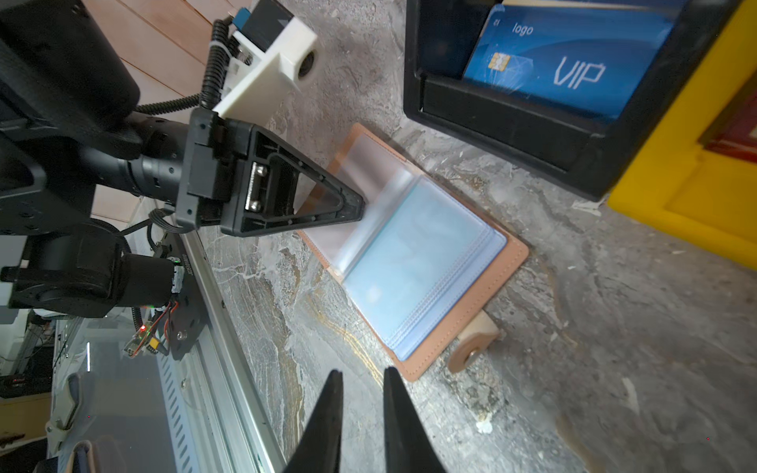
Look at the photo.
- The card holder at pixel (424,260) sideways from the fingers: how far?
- The left/right displacement of the card holder at pixel (424,260) relative to the tool tip is 1.7 inches to the right.
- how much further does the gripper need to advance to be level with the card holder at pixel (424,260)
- The card holder at pixel (424,260) lies ahead of the gripper tips, along the gripper axis, by 3.2 inches.
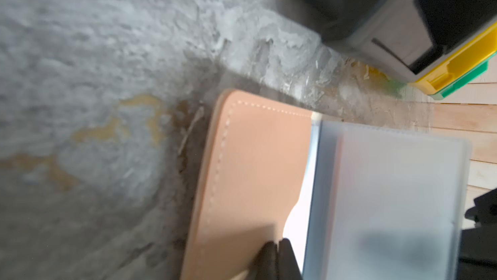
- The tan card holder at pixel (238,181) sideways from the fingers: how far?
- The left/right displacement of the tan card holder relative to the tool tip is 0.5 inches to the left.
